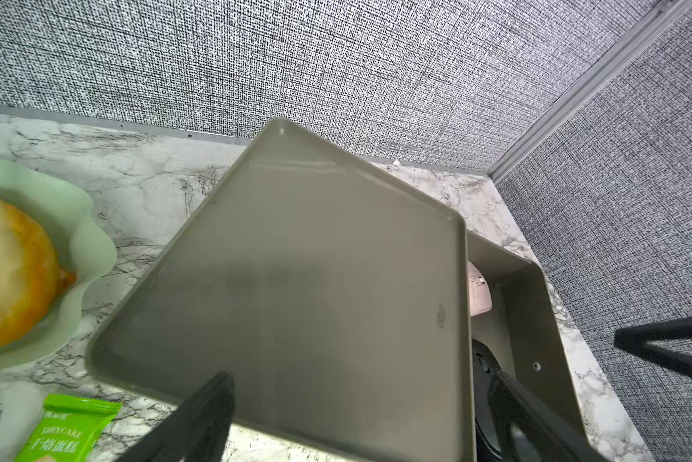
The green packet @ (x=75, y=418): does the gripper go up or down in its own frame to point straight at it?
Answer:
You'd move down.
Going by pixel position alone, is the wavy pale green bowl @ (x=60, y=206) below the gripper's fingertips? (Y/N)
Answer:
N.
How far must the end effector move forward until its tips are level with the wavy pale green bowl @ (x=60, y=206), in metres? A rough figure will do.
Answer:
Around 0.19m forward.
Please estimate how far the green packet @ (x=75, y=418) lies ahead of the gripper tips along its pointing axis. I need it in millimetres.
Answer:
Looks like 71mm.
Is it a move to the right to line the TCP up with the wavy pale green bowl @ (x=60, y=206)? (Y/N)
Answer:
N
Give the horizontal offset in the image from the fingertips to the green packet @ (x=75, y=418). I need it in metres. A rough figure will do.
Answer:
Roughly 0.24m to the left.
